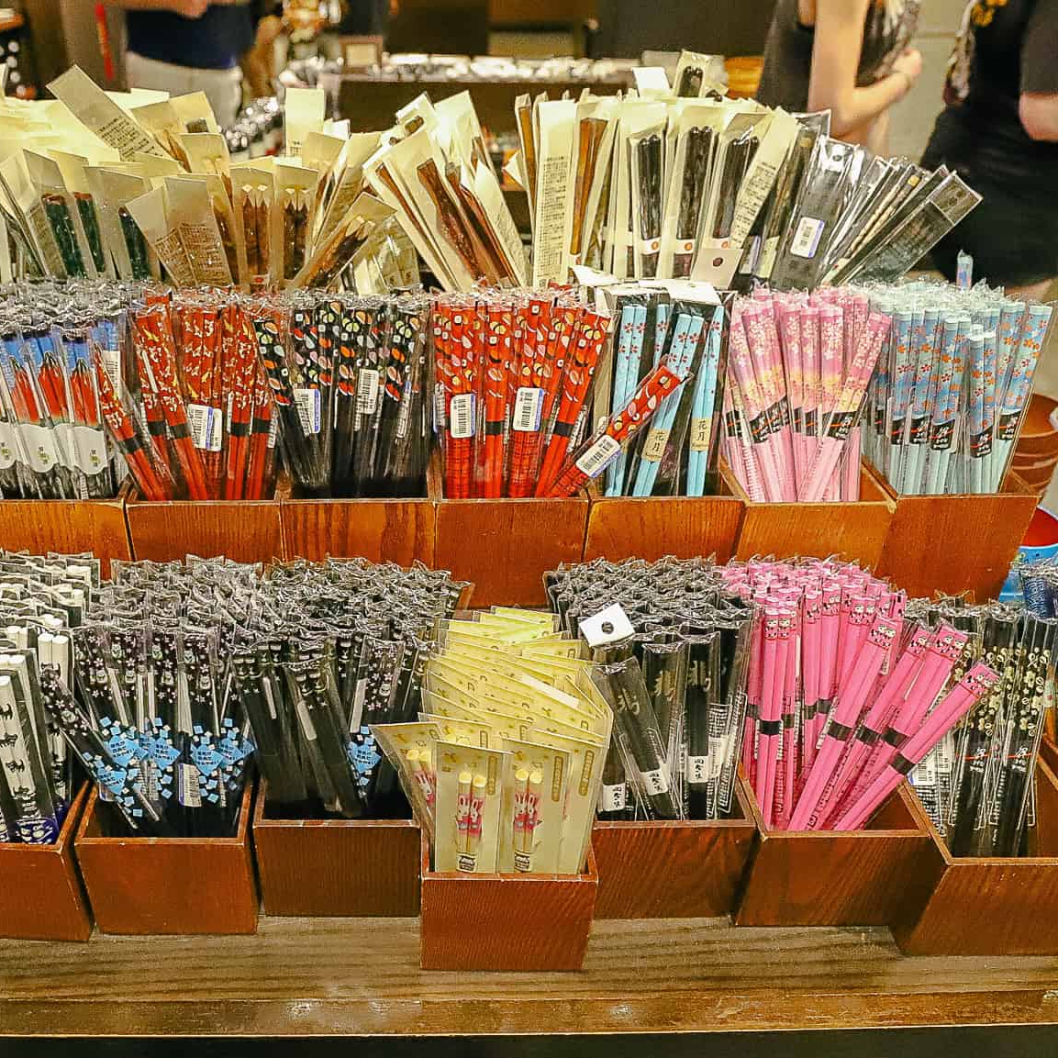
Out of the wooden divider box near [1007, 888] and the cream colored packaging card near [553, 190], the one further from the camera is the cream colored packaging card.
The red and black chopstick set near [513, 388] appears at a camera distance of 90.4 centimeters.
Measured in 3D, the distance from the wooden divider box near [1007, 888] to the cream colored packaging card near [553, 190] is 62.9 centimeters.
